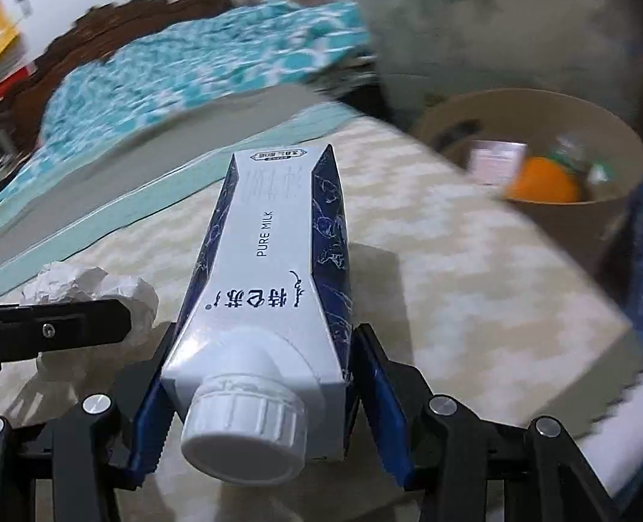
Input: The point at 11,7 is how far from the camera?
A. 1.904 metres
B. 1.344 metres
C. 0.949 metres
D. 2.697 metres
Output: B.
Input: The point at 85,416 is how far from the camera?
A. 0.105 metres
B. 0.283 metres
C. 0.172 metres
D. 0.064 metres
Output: D.
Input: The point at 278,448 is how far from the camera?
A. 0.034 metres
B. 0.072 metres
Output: B.
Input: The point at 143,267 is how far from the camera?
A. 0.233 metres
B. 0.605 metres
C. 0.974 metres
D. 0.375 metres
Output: A.
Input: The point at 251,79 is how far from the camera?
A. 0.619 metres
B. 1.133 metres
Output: A.
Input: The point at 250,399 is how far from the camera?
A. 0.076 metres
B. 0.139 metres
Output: A.
